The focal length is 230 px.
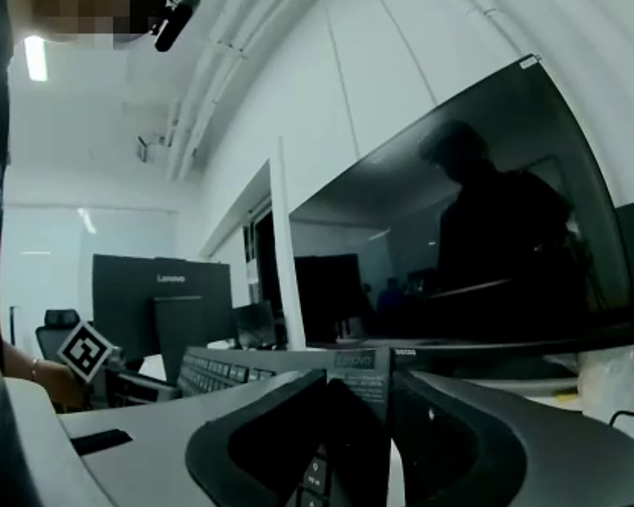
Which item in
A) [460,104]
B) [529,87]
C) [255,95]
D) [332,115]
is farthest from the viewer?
[255,95]

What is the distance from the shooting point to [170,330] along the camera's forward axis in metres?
0.677

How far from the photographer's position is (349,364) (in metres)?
0.108

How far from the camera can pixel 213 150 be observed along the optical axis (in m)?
2.625

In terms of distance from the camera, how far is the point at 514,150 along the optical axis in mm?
202

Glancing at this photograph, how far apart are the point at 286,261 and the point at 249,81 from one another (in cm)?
182.8

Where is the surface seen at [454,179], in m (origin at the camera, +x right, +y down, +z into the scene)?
(0.182, -0.102, 0.269)

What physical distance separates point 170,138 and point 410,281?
127.75 inches

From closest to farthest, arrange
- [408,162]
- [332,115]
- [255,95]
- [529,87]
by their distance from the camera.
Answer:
[529,87]
[408,162]
[332,115]
[255,95]

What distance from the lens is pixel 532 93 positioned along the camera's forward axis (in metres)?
0.173

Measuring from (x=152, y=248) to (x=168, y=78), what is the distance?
6.713ft

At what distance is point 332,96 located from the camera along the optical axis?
0.879 m

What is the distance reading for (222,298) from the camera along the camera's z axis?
96.0 cm

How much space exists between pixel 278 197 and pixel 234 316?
599 millimetres

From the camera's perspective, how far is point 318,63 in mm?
981

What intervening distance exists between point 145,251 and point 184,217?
0.644m

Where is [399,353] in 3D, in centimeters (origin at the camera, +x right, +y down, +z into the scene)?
(13.0, 16.3, 33.7)

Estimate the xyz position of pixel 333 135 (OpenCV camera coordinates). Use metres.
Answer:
(0.057, -0.469, 0.858)

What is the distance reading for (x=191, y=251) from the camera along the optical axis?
114.42 inches

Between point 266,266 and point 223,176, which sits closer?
point 266,266

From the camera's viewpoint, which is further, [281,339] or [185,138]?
[185,138]

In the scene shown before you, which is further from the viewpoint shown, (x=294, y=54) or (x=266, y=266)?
(x=266, y=266)

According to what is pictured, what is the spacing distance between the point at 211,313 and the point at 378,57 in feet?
3.846
